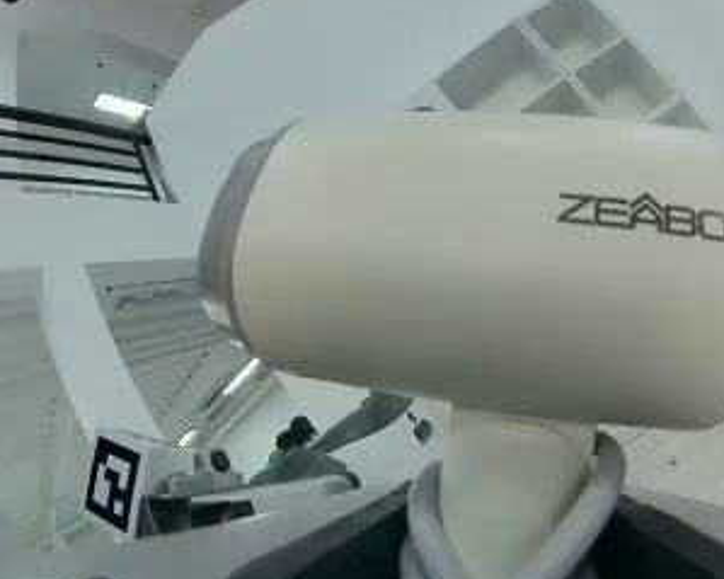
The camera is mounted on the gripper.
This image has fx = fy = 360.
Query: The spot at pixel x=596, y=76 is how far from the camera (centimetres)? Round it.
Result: It's 114 centimetres away.
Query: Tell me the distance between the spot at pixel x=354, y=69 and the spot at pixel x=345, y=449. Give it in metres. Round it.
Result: approx 1.73 metres
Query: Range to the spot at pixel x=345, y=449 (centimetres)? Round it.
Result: That's 121 centimetres.
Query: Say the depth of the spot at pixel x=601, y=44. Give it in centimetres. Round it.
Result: It's 111 centimetres away.
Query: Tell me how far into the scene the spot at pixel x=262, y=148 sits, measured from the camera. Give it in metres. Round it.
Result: That's 0.11 metres.
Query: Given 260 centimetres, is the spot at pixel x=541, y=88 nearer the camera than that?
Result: Yes.
